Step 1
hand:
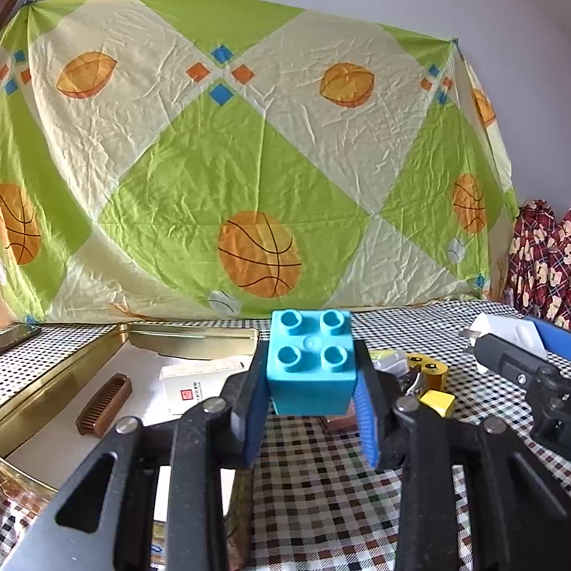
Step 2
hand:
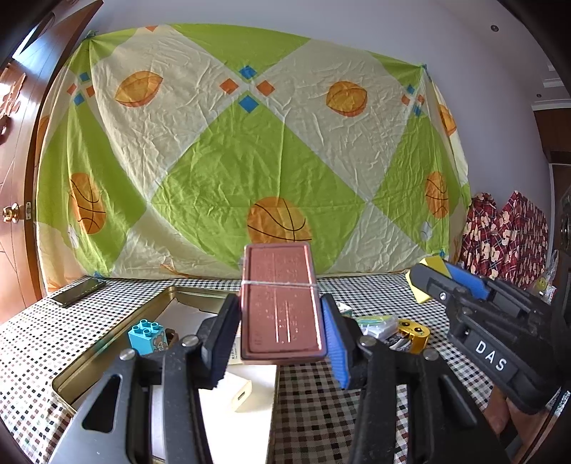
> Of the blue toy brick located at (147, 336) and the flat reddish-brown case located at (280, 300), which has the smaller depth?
the flat reddish-brown case
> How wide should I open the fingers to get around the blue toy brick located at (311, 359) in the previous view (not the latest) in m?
0.031 m
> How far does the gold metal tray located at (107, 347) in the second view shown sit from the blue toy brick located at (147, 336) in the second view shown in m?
0.069 m
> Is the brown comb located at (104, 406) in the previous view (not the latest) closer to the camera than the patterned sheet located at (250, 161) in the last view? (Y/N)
Y
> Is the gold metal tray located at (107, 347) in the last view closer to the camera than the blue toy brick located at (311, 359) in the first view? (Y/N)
N
